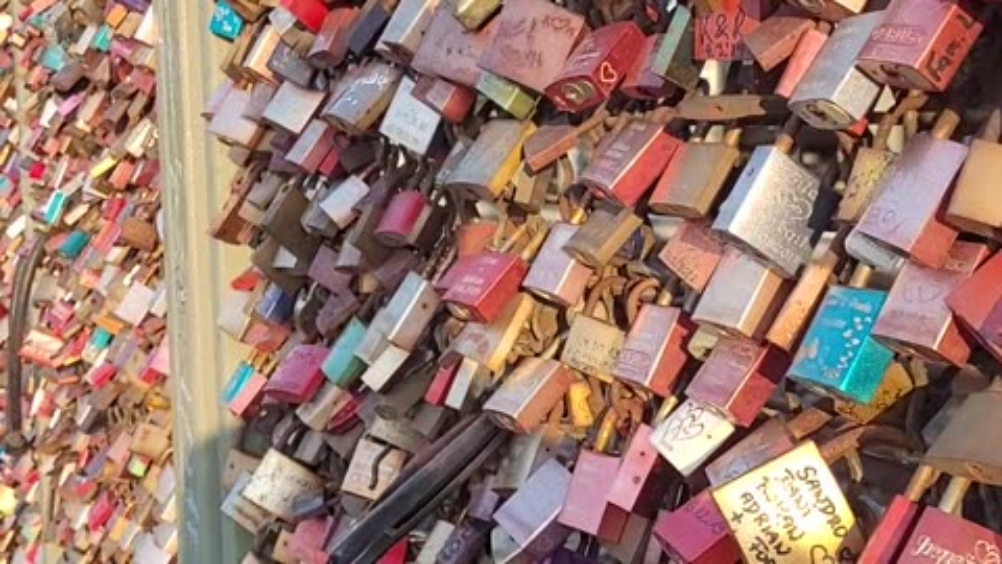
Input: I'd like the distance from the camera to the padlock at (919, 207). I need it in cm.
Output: The depth is 66.2cm.
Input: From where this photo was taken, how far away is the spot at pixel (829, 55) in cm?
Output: It's about 70.8cm away.
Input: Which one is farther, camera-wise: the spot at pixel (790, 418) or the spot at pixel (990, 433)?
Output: Looks like the spot at pixel (790, 418).
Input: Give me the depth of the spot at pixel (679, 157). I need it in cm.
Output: It's about 78.7cm away.
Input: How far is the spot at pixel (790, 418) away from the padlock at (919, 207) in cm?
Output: Around 11.9cm.
